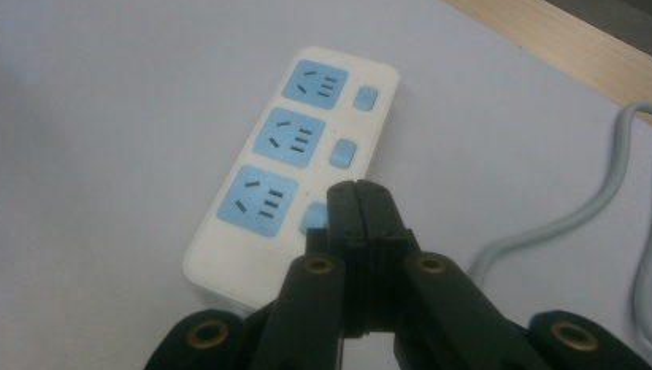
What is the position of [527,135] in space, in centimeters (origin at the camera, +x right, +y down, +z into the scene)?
(13.8, -3.4, 23.5)

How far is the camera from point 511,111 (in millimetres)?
243

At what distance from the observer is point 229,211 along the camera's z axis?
17.9cm

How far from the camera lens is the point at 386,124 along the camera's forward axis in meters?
0.238

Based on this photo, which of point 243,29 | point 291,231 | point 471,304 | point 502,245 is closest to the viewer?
point 471,304

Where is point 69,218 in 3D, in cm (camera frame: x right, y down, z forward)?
(-15.7, 2.0, 20.8)

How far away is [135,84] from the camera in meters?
0.253

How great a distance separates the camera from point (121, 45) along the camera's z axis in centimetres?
27.1

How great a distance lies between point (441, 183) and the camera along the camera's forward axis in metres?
0.219

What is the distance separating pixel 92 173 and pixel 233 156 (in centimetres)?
9.1

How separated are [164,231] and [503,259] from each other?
20.0cm

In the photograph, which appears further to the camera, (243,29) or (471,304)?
(243,29)

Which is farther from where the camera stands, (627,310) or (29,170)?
(29,170)

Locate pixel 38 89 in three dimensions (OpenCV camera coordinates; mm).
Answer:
(-211, -70, 251)

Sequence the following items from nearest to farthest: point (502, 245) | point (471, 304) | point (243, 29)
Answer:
point (471, 304), point (502, 245), point (243, 29)

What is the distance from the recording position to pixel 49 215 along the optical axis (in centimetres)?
20.9

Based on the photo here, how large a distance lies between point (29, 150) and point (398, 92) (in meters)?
0.256

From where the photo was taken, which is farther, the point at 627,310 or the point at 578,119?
the point at 578,119

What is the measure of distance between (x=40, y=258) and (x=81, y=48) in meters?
0.168

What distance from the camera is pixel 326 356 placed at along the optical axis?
1.97 inches

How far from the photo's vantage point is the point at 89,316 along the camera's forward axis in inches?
7.26

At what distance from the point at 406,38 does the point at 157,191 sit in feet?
0.710

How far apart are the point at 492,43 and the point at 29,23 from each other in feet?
1.231
